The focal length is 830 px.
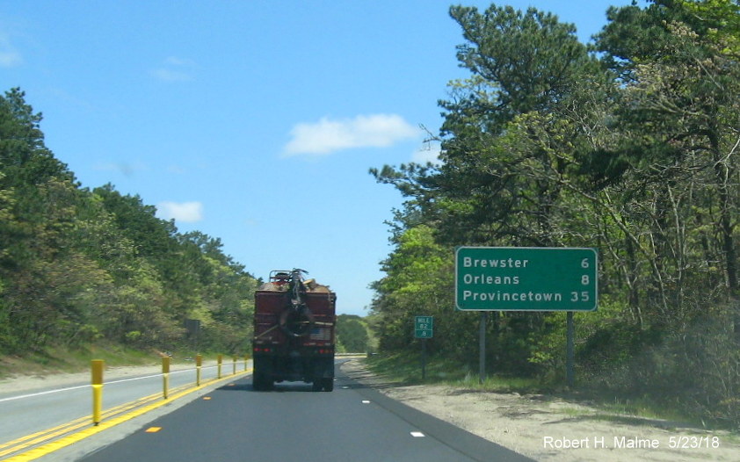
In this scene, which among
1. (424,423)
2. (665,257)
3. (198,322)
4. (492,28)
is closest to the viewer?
(424,423)

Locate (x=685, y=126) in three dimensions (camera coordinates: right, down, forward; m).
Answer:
(8.09, -2.70, 21.34)

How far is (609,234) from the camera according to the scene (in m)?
31.0

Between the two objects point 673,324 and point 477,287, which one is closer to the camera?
point 673,324

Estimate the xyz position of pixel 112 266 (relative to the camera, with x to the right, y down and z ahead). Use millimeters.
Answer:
(-22745, 3139, 73312)

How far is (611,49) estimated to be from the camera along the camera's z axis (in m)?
32.8

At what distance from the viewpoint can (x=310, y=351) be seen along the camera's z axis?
2723 centimetres

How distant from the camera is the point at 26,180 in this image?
51438 mm

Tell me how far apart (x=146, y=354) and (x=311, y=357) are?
168 ft

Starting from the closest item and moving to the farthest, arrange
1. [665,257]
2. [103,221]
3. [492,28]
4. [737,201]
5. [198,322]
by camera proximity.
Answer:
[737,201]
[665,257]
[492,28]
[198,322]
[103,221]

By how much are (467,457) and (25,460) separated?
599 centimetres

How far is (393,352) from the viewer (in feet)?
223

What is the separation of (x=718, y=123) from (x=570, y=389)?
349 inches

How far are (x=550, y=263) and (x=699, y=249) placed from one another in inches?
193

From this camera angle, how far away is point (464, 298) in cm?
2706

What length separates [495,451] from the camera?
41.1 ft

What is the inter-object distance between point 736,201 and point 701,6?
6.62 meters

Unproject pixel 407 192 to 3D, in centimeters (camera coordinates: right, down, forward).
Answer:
(168, -172, 3747)

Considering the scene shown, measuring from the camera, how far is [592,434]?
570 inches

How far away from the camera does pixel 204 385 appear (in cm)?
3064

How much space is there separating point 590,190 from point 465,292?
16.8 ft

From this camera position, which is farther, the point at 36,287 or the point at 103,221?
the point at 103,221

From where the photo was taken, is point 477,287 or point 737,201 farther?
point 477,287
